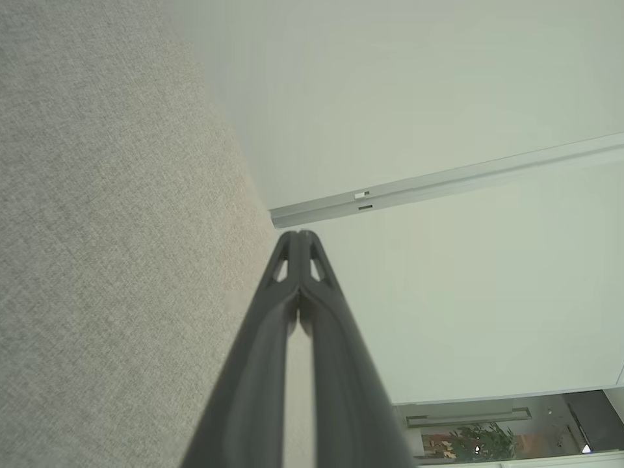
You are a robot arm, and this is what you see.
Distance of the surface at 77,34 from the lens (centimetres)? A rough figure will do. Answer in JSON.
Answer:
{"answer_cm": 16}
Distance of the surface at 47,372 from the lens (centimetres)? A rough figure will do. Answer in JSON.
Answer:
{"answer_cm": 12}
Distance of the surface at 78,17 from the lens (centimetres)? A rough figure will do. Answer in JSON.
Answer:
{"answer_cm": 17}
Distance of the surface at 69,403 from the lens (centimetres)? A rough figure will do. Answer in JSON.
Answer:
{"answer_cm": 13}
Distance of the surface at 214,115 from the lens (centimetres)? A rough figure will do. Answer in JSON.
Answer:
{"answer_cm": 32}
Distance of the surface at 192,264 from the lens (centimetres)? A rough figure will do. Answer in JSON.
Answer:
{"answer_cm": 23}
